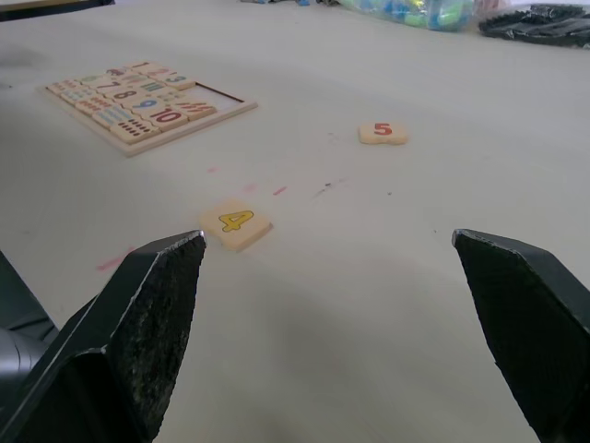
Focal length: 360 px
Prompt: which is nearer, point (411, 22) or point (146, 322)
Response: point (146, 322)

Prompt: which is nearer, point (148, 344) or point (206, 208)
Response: point (148, 344)

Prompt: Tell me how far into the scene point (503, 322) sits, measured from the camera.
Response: about 7.8 centimetres

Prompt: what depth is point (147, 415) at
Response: about 6.4 centimetres

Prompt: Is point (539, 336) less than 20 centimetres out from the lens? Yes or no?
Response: yes

